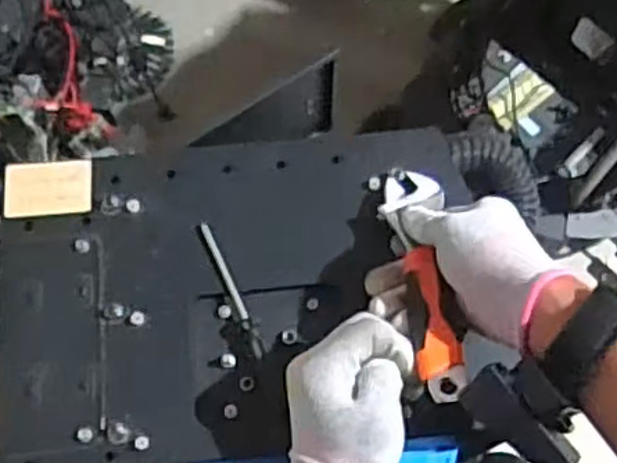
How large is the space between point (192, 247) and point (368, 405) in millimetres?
184

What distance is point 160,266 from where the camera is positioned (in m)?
0.575

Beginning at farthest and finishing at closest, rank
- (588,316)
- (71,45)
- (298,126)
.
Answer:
(71,45), (298,126), (588,316)

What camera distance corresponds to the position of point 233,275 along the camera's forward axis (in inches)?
22.62

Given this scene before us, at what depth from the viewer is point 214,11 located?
65.03 inches

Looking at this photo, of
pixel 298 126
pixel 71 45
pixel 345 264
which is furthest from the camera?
pixel 71 45

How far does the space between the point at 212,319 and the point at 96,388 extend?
0.088 m

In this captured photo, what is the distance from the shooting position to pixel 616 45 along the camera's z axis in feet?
3.553

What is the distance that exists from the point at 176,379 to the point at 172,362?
1.2 centimetres

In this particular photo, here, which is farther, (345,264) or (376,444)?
(345,264)

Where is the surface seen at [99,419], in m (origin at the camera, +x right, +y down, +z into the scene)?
(-0.136, 0.122, 0.539)

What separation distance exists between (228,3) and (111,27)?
269 millimetres

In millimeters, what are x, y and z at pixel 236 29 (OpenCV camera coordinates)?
(-143, -403, 1664)

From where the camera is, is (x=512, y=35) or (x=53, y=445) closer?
(x=53, y=445)

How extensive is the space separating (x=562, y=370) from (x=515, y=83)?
102.4 centimetres

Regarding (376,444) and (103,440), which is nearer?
(376,444)

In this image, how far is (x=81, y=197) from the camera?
1.951ft

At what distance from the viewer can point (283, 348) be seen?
564 millimetres

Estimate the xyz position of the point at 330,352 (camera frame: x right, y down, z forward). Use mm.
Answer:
(13, 71, 482)

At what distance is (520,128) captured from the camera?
141.8cm

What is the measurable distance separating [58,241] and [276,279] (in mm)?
154

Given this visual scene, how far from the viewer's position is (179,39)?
1.675 meters

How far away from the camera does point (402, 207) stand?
22.30 inches
